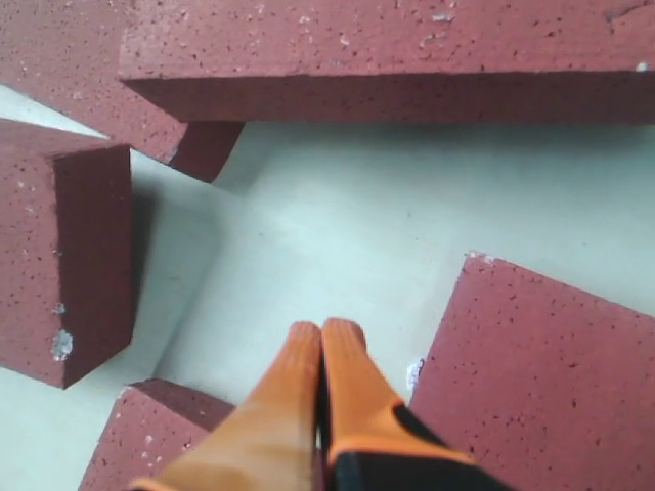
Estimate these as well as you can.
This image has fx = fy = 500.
the brick at (x=64, y=181) lateral side relative to the gripper: left
the brick at (x=64, y=181) vertical displacement from end effector boresight, wrist camera (meters; use signs: + is up): 0.010
the brick at (x=64, y=181) along-axis offset from the gripper tips (meters): 0.120
